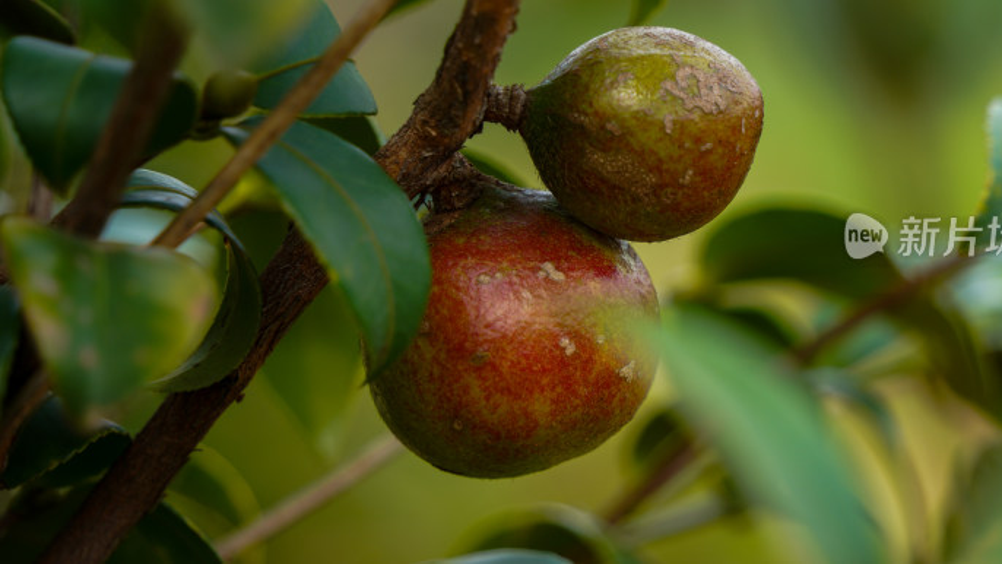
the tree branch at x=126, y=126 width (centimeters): 0.5
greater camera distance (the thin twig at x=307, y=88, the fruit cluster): fruit cluster
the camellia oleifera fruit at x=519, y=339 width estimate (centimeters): 4.1
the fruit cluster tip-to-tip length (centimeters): 7.4
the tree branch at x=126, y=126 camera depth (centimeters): 18.2
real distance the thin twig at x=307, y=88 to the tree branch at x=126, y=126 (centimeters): 2.5
